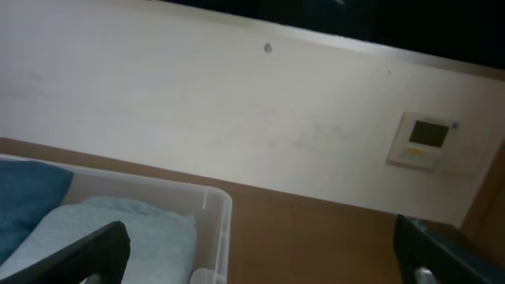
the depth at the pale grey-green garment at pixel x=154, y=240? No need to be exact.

25 cm

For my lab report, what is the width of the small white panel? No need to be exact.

13 cm

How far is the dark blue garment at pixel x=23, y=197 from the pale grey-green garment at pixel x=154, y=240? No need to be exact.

13 cm

